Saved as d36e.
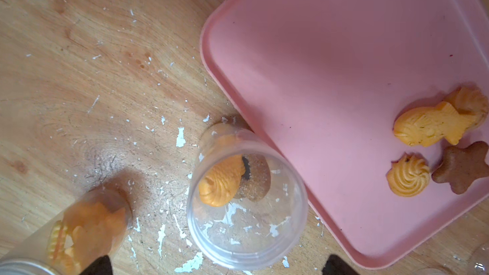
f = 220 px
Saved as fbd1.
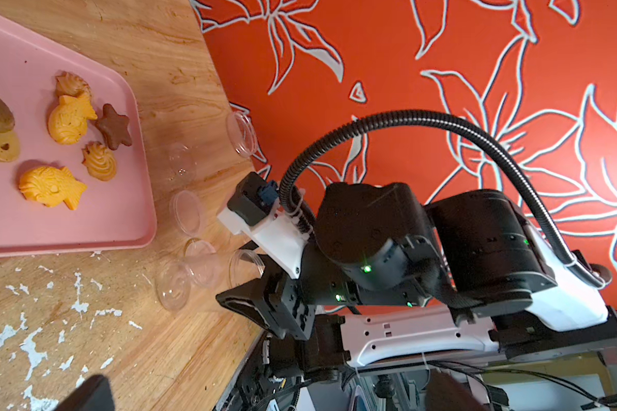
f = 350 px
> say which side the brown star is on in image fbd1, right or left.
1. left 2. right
1
